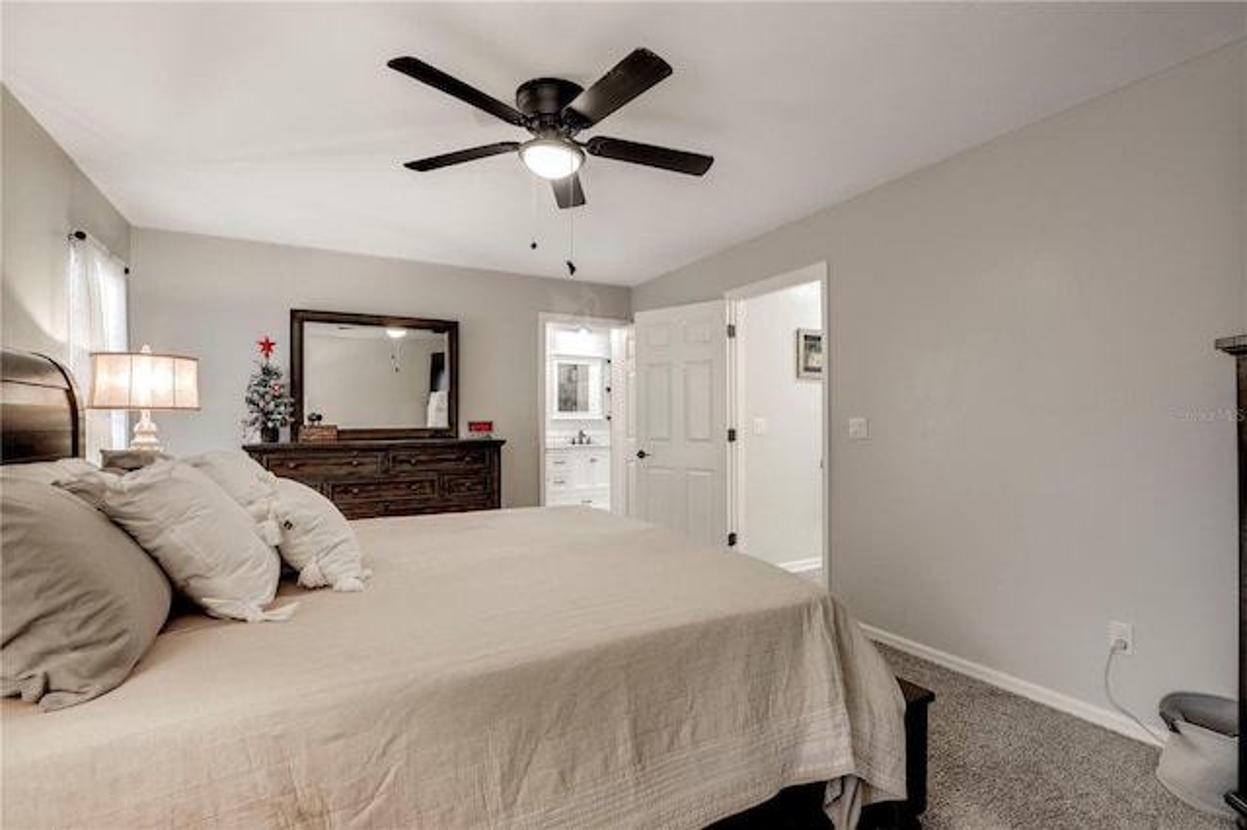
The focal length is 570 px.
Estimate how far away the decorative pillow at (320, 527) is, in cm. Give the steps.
Endpoints: (295, 481), (335, 590)
Real size ~ 33.3 cm
Size in pixels = sqrt((335 - 295)**2 + (590 - 481)**2) = 116 px
Distance from the camera = focal length * real size / size in pixels = 570 * 33.3 / 116 = 163.6 cm
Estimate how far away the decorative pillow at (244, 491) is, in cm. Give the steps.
Endpoints: (195, 455), (280, 544)
Real size ~ 36.6 cm
Size in pixels = sqrt((280 - 195)**2 + (544 - 455)**2) = 123 px
Distance from the camera = focal length * real size / size in pixels = 570 * 36.6 / 123 = 169.6 cm
